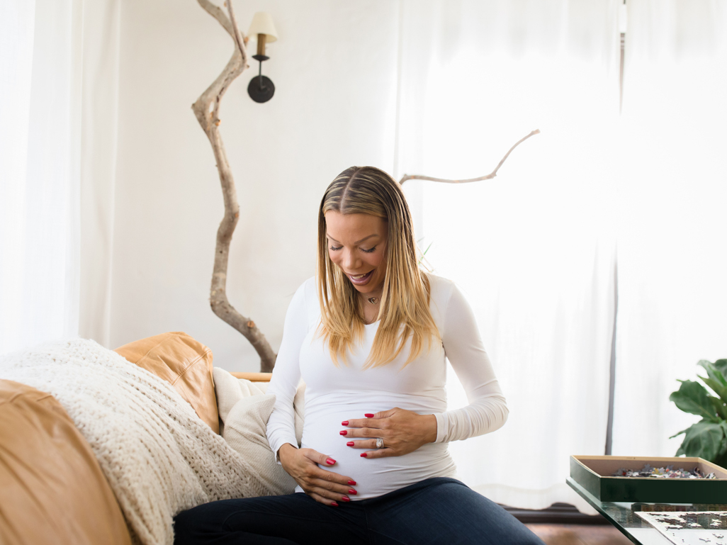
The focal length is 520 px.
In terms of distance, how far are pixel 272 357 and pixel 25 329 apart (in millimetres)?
888

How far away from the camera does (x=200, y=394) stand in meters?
1.38

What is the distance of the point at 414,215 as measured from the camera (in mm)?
2365

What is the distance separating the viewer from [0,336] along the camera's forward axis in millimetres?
1448

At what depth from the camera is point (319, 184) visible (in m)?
2.41

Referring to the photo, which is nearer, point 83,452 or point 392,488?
point 83,452

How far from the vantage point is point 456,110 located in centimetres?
239

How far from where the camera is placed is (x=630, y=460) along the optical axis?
5.44 ft

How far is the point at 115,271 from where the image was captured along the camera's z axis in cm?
236

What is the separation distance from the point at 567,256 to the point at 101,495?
210 centimetres

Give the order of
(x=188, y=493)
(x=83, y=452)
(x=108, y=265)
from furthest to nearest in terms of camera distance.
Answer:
(x=108, y=265) > (x=188, y=493) > (x=83, y=452)

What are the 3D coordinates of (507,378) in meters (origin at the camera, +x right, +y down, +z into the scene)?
(0.65, 0.47, 2.35)

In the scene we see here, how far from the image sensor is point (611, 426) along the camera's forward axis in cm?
243

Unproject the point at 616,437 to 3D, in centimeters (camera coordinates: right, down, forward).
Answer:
(114, 75, 236)

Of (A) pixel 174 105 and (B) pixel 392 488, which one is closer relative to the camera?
(B) pixel 392 488

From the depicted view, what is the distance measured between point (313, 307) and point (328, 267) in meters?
0.12

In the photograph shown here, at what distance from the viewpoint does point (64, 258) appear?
1.77m

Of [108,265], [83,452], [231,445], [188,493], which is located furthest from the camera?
[108,265]

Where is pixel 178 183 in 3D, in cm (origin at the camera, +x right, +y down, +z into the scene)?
(-84, -41, 238)

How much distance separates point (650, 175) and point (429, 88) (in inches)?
42.7

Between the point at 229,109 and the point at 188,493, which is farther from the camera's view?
the point at 229,109

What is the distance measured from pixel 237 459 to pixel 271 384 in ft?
0.82

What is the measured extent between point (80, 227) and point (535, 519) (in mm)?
2269
